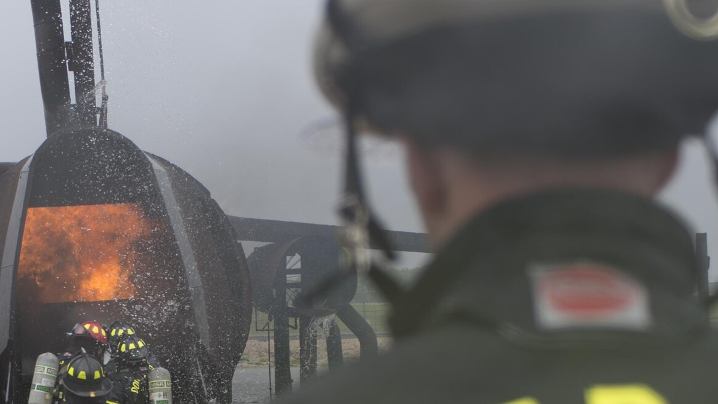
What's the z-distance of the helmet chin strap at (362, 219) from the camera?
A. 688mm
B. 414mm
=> A.
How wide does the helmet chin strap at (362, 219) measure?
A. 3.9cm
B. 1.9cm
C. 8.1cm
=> B.
